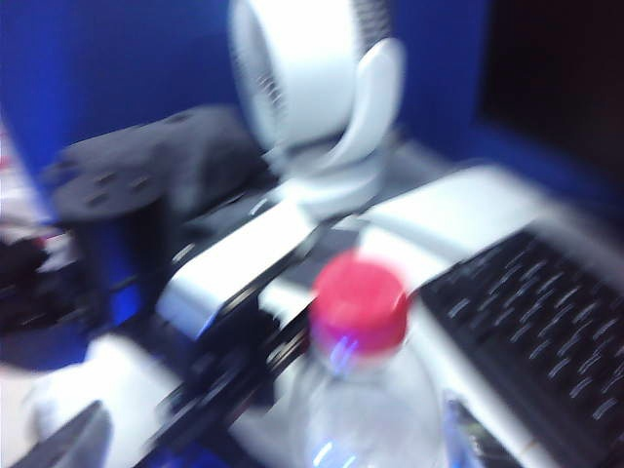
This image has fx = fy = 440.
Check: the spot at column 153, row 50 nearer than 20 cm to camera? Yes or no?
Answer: no
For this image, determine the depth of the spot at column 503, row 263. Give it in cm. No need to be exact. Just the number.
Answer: 42
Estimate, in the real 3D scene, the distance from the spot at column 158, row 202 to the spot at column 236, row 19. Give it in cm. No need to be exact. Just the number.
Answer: 40
